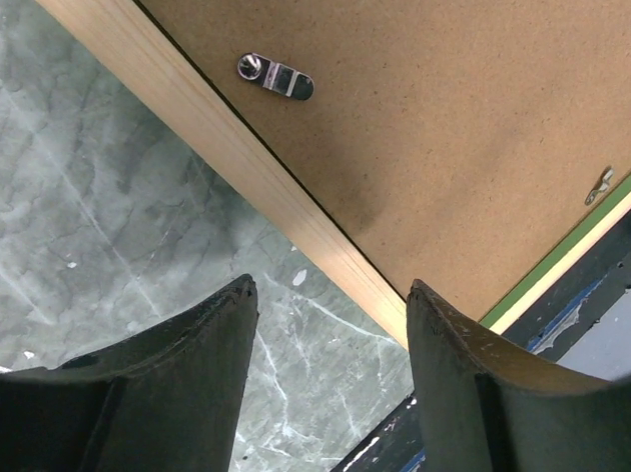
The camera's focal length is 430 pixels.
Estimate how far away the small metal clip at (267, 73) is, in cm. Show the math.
Physical span ≈ 2.2 cm
Opposite edges: (239, 62), (312, 91)
Apparent span = √((312 - 239)² + (91 - 62)²) = 79 px
Depth = focal length · physical span / apparent span = 430 · 2.2 / 79 = 12.0 cm
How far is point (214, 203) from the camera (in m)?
0.148
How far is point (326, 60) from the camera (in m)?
0.129
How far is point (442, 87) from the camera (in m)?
0.154
